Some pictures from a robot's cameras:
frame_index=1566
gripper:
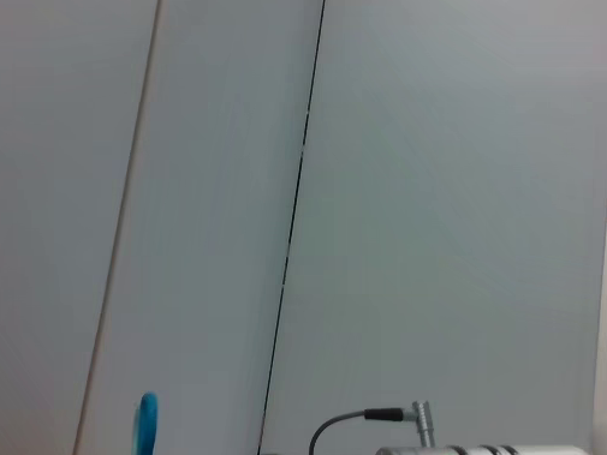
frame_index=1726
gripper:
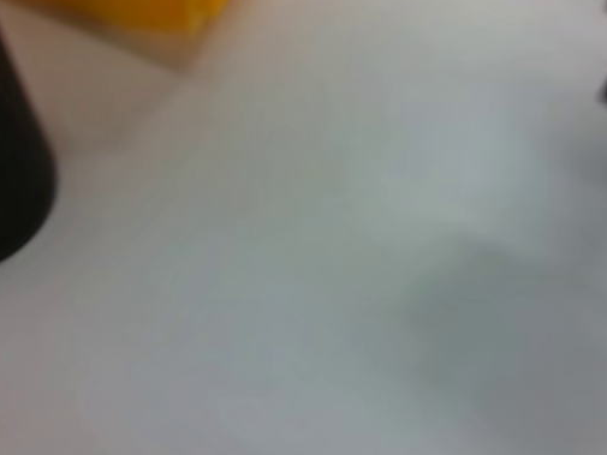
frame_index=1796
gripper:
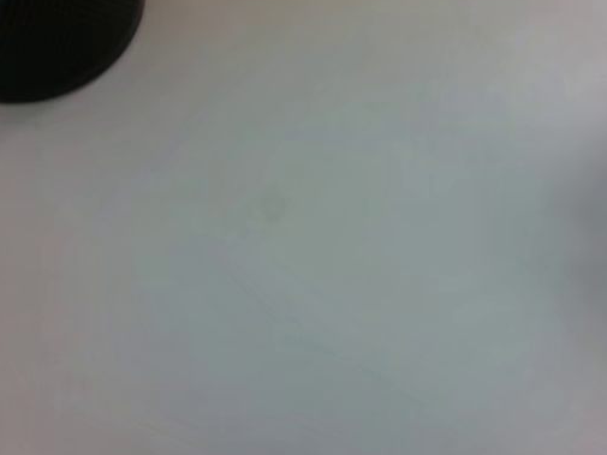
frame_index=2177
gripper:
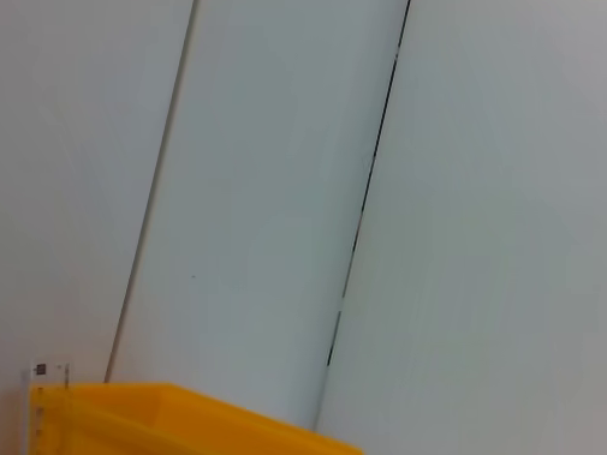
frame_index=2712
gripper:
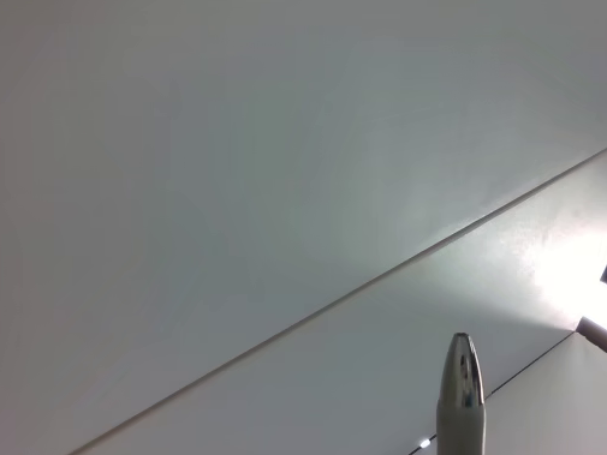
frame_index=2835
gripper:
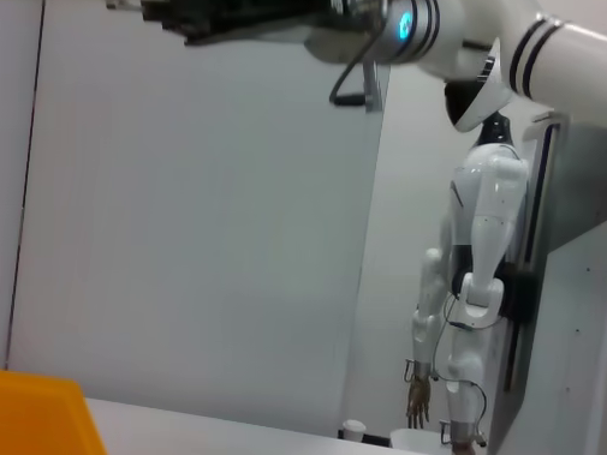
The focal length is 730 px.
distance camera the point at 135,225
81.5 cm
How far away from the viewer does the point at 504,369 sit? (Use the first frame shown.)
86.1 cm
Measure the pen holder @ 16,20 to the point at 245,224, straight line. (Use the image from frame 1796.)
8.4 cm
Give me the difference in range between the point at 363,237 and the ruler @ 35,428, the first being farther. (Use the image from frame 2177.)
40.9 cm
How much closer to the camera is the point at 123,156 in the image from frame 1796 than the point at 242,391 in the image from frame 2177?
50.3 cm
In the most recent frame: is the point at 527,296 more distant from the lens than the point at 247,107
Yes
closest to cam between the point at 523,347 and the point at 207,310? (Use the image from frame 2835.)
The point at 207,310
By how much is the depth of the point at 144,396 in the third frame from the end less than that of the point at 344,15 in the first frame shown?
48.8 cm
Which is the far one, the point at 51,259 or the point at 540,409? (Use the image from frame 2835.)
The point at 540,409
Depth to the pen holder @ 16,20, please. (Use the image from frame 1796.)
19.3 cm
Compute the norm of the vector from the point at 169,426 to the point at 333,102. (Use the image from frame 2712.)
26.4 cm
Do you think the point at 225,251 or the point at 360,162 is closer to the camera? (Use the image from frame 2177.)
The point at 225,251
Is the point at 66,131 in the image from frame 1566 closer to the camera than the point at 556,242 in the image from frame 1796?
No
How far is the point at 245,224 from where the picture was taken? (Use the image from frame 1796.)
22.0 cm
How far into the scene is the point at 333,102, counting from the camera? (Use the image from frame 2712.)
46.3 cm
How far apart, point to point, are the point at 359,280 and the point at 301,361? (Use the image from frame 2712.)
8.5 cm
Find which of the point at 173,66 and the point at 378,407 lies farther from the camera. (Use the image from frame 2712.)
The point at 378,407
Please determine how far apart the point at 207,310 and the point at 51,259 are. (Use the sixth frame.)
18.7 cm
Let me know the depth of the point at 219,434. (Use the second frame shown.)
25.9 cm
